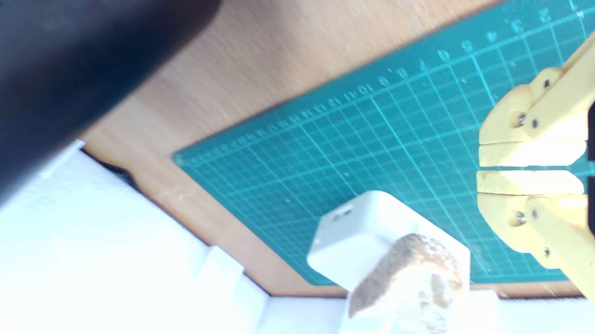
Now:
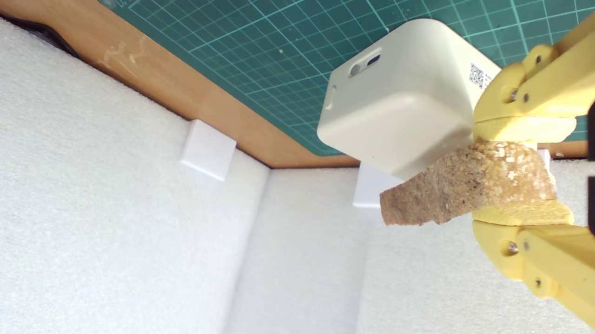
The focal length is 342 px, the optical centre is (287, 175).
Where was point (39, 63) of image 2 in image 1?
[111, 194]
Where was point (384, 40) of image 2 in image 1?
[354, 200]
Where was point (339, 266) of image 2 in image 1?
out of view
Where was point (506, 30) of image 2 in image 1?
[430, 202]
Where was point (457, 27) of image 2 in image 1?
[398, 197]
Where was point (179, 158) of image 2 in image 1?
[195, 277]
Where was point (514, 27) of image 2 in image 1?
[434, 200]
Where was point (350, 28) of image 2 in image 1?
[333, 192]
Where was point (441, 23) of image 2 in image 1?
[389, 194]
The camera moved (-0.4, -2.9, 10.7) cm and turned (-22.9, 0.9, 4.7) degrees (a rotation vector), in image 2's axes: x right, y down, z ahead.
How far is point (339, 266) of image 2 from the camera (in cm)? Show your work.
Same point in image 1: out of view, so can't triangulate
Depth by eye: about 43.8 cm
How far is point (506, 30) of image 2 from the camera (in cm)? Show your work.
Same point in image 1: (430, 202)
Lens distortion: small
Without the rotation = (430, 202) rotated by (22.9, -0.9, -4.7) degrees = (428, 49)
Disparity in x = 428 - 506 = -78 px
Pixels from centre = 428 - 287 = 141 px
Depth = (focal length * move right - pixels from centre * move ahead) / disparity = (342 * (-0.4) - 141 * 10.7) / (-78) = (-136.8 - 1508.7) / (-78) = -1645.5 / (-78) = 21.1 cm
